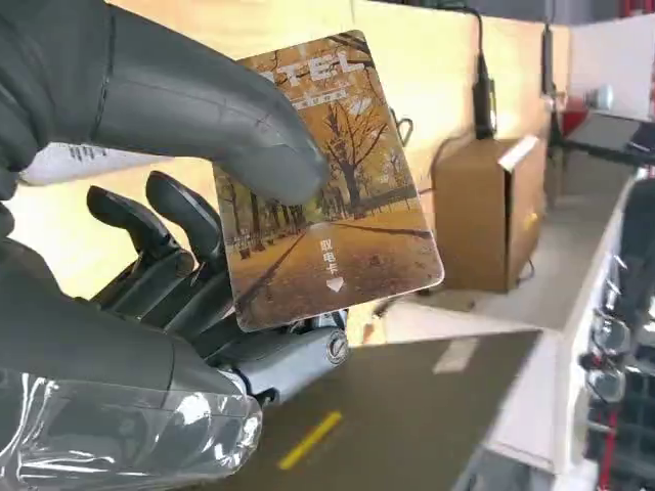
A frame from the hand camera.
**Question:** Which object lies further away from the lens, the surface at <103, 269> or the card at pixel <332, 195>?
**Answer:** the surface at <103, 269>

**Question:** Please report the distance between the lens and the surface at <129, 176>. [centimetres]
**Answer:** about 30.5 centimetres

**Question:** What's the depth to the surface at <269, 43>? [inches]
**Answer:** about 15.0 inches

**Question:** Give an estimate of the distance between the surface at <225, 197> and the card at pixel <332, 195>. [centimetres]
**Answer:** about 3.0 centimetres

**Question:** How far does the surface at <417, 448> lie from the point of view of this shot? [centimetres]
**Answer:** about 29.4 centimetres

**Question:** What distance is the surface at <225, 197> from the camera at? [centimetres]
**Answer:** about 12.5 centimetres

